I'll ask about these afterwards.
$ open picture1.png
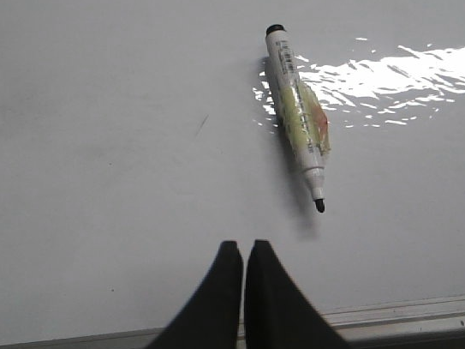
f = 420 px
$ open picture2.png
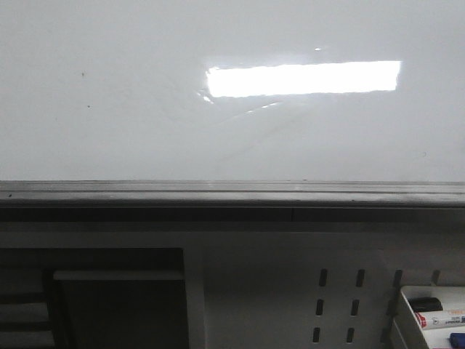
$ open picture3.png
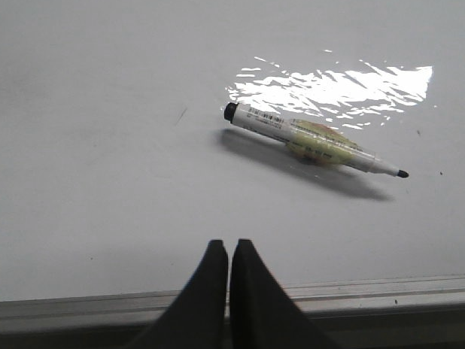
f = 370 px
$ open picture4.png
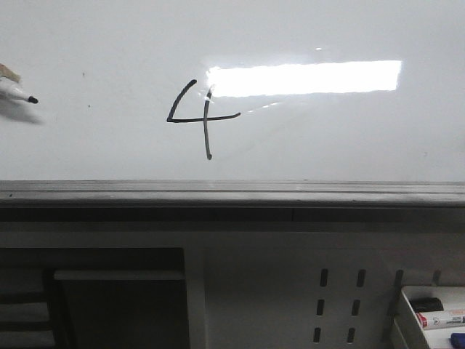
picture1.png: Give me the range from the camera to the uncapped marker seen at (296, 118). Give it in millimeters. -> About 255mm
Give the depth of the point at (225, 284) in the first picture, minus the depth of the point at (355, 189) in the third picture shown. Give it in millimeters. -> -179mm
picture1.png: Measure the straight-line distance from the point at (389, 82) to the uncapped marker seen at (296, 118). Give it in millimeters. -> About 82mm
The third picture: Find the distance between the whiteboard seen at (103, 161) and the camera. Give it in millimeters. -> About 267mm
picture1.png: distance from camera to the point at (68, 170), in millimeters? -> About 284mm
